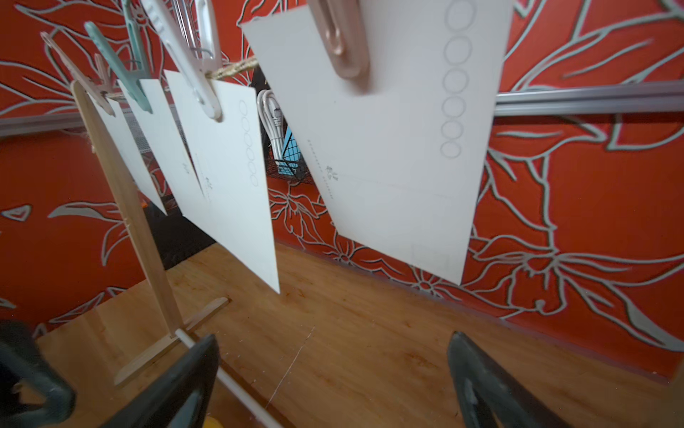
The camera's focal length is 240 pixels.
[request] lateral/vertical alignment correction for the white clothespin at column 191, row 66
[reply] Left 7.9 cm, up 9.4 cm
[request] At what distance from the camera does the white clothespin at column 191, row 66 appear?
[reply] Around 13.0 cm
